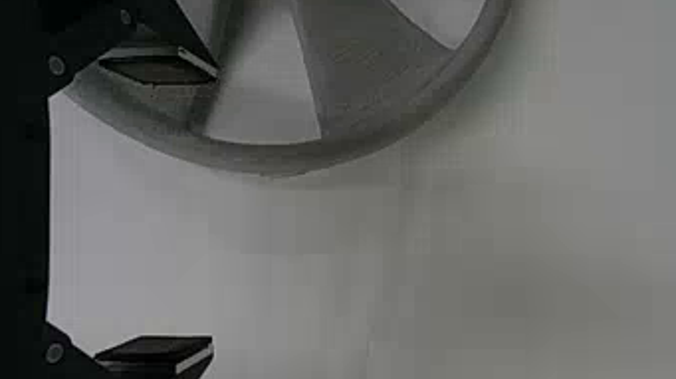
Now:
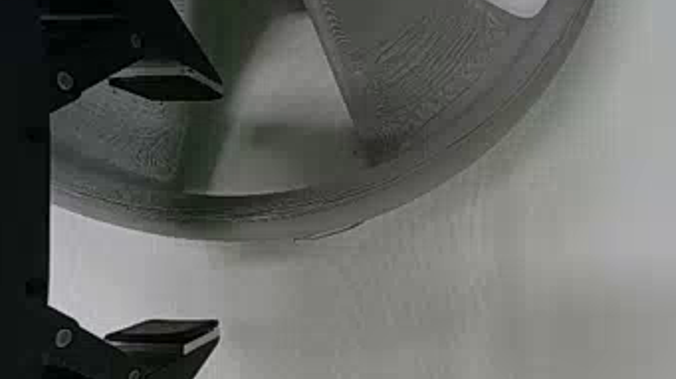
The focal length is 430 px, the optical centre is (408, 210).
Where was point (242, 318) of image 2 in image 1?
[219, 218]
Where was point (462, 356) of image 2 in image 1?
[363, 270]
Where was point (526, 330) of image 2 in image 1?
[409, 261]
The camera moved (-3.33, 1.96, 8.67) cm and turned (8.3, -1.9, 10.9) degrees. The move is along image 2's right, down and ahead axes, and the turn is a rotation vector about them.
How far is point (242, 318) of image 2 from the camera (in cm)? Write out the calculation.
Match in image 1: (219, 218)
Lens distortion: small
With the camera's turn undone = (219, 218) rotated by (-8.3, 1.9, -10.9) degrees = (243, 315)
Disparity in y = 315 - 318 = -3 px, too small to triangulate
Depth ≈ 18.8 cm
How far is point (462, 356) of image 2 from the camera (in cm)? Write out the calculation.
Match in image 1: (363, 270)
Lens distortion: small
With the camera's turn undone = (363, 270) rotated by (-8.3, 1.9, -10.9) degrees = (395, 341)
Disparity in x = 395 - 462 = -67 px
Pixels from centre = 395 - 408 = -13 px
Depth = (focal length · move right - pixels from centre · move ahead) / disparity = (430 · (-3.33) - (-13) · 8.67) / (-67) = (-1431.9 - (-112.71)) / (-67) = -1319.19 / (-67) = 19.7 cm
